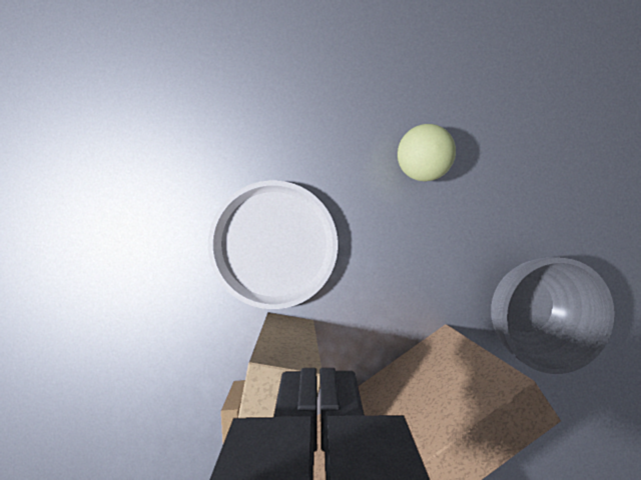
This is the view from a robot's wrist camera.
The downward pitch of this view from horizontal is 86°.
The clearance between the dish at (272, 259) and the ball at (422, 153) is 6.6cm.
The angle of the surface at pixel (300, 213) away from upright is 90°.
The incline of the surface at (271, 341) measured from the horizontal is 90°.
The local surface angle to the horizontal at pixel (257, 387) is 0°.
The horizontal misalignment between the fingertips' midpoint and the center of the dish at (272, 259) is 5.7cm.
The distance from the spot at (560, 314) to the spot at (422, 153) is 18.2cm.
